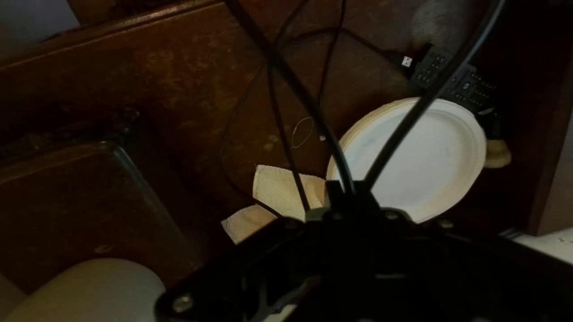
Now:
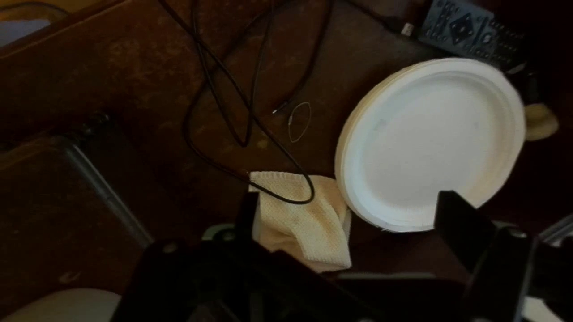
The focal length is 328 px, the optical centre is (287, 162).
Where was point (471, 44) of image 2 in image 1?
[452, 88]
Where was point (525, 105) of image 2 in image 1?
[488, 142]
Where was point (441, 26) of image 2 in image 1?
[431, 72]
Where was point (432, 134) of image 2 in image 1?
[410, 155]
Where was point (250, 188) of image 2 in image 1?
[255, 179]
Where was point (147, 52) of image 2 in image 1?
[179, 63]
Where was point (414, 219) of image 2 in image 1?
hidden
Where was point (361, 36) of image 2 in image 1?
[365, 69]
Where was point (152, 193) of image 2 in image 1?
[172, 182]
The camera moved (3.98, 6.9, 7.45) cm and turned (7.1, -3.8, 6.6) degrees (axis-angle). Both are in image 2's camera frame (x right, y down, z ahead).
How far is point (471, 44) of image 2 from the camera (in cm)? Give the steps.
Match in image 1: (452, 88)
Lens distortion: small
Corrected for the turn = (452, 88) rotated by (-7.1, 3.8, -6.6) degrees = (468, 108)
Disparity in y = 108 − 44 = 64 px
Pixels from centre = 108 − 162 = -54 px
Depth = (focal length × move down − pixels from centre × move ahead) ÷ disparity = (328 × 6.9 − (-54) × 7.45) ÷ 64 = (2263.2 − (-402.3)) ÷ 64 = 2665.5 ÷ 64 = 41.6 cm
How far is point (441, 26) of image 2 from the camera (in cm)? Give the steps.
Match in image 1: (431, 72)
Lens distortion: small
Corrected for the turn = (431, 72) rotated by (-7.1, 3.8, -6.6) degrees = (444, 95)
Disparity in y = 95 − 26 = 69 px
Pixels from centre = 95 − 162 = -67 px
Depth = (focal length × move down − pixels from centre × move ahead) ÷ disparity = (328 × 6.9 − (-67) × 7.45) ÷ 69 = (2263.2 − (-499.15)) ÷ 69 = 2762.35 ÷ 69 = 40.0 cm
